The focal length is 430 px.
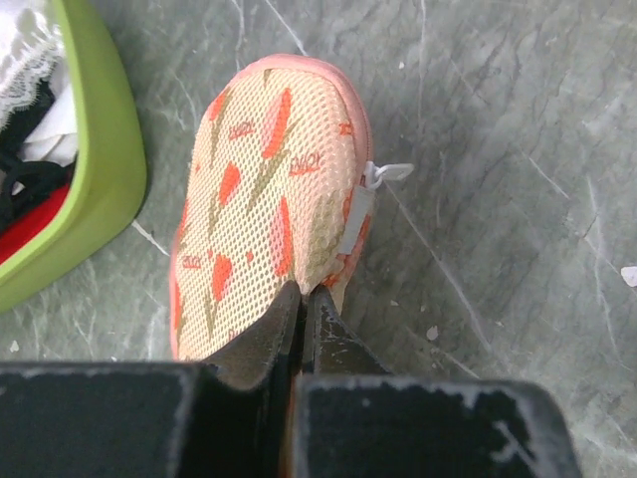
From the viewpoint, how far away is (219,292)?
0.20 meters

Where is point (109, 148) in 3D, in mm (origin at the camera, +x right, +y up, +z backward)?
(-148, 64, -307)

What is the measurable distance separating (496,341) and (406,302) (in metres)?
0.06

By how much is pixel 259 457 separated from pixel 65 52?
0.34 m

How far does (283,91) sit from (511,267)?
159 mm

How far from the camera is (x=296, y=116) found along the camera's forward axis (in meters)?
0.16

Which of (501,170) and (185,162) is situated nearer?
(501,170)

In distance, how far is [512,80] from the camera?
25.0 cm

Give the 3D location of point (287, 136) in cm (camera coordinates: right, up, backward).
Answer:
(-1.2, 3.9, -16.4)

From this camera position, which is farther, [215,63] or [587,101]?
[215,63]

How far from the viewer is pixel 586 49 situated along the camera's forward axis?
0.769 feet

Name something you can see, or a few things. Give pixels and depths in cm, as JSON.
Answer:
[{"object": "laundry bag", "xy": [265, 194], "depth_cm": 17.7}]

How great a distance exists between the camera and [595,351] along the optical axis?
21.7 cm

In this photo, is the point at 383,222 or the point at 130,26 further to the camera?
the point at 130,26

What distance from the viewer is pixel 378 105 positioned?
28.5cm

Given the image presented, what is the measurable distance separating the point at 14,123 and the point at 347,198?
34.6cm

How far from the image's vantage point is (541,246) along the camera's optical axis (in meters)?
0.23

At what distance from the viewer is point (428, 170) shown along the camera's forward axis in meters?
0.27
